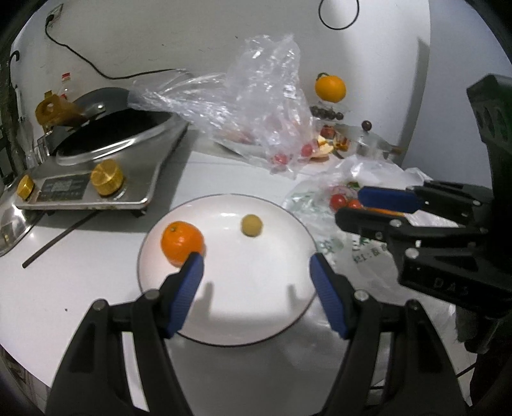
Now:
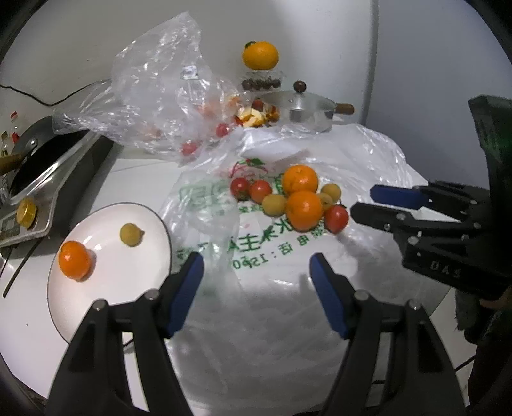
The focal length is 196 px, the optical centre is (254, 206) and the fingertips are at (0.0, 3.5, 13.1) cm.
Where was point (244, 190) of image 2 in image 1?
[342, 205]
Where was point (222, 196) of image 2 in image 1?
[321, 206]
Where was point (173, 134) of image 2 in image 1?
[270, 143]
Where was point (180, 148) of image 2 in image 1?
[273, 157]
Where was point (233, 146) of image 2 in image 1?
[345, 169]
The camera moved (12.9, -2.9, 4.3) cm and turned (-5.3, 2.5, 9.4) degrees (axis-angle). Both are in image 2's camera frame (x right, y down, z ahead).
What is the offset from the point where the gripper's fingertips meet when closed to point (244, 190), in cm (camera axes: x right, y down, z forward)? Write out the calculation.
Same point in image 1: (342, 205)
Lens distortion: too large to triangulate
Estimated depth ≈ 23.3 cm
Right of the camera = (x − centre x) × depth ÷ focal length = (244 − 254) × 23.3 ÷ 196 = -1.2 cm
Down from the camera = (y − centre y) × depth ÷ focal length = (190 − 206) × 23.3 ÷ 196 = -1.9 cm
From the fingertips = (right, down, depth) − fingertips = (-1.2, -1.9, 23.3) − (0.0, 3.5, 13.1) = (-1.2, -5.4, 10.2) cm
Would closing now pinch that exact spot? no
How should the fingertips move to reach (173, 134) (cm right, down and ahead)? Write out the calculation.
Same point in image 1: (270, 143)
Lens distortion: too large to triangulate
Estimated depth ≈ 29.4 cm
Right of the camera ≈ -13.5 cm
Down from the camera ≈ -12.2 cm
From the fingertips = (right, down, depth) − fingertips = (-13.5, -12.2, 29.4) − (0.0, 3.5, 13.1) = (-13.5, -15.7, 16.3) cm
Would closing now pinch that exact spot? no
